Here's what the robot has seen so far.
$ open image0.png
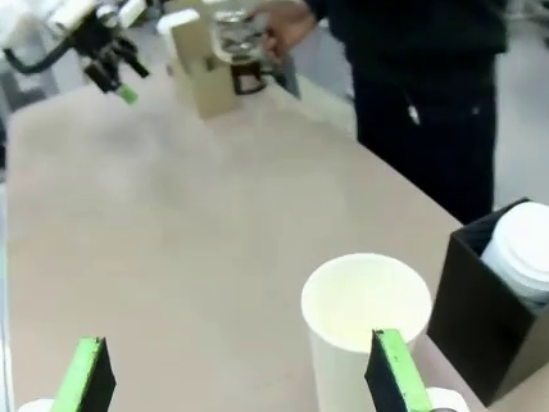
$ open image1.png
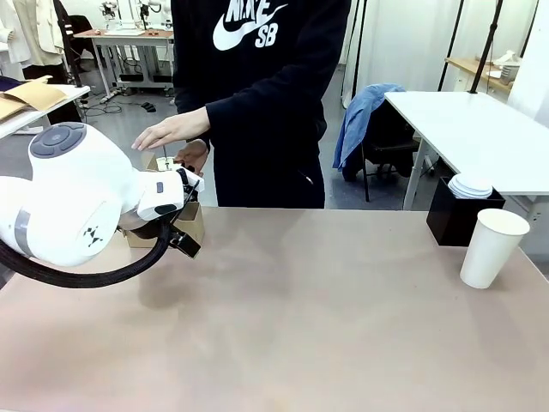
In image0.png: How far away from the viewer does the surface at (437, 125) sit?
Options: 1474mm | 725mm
725mm
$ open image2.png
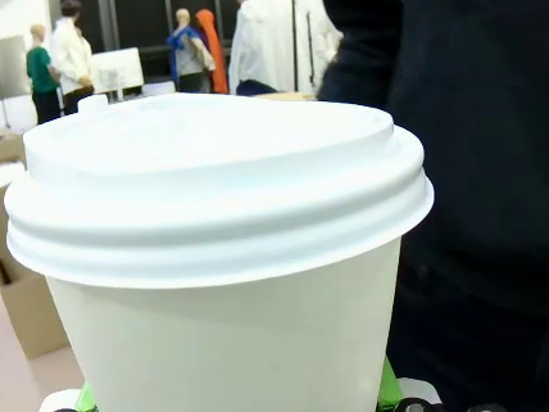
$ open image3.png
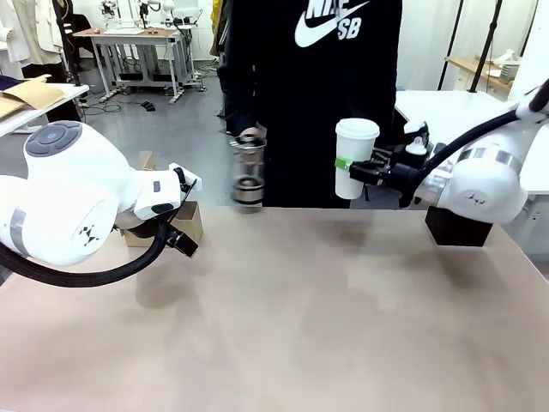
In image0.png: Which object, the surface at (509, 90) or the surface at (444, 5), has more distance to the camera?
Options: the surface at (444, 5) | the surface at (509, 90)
the surface at (509, 90)
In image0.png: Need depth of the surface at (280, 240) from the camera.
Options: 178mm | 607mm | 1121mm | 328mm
607mm
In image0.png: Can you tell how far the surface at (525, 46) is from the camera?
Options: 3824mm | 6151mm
3824mm
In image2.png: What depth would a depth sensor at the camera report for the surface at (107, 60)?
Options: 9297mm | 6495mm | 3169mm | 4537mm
4537mm
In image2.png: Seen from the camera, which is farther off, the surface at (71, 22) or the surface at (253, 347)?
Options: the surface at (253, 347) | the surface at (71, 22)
the surface at (71, 22)
